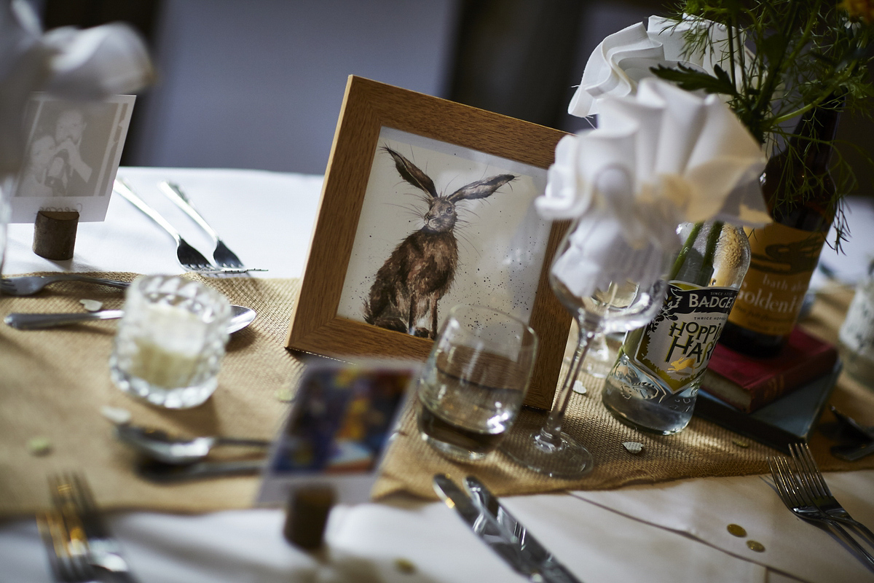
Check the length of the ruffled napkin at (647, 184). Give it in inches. 5.9 inches.
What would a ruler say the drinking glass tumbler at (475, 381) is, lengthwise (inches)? 4.3 inches.
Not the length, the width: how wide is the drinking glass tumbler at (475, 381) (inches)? 2.9 inches.
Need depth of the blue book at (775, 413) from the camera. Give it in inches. 35.8 inches.
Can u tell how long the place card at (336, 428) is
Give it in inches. 4.3 inches.
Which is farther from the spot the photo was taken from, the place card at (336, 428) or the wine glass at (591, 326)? The wine glass.
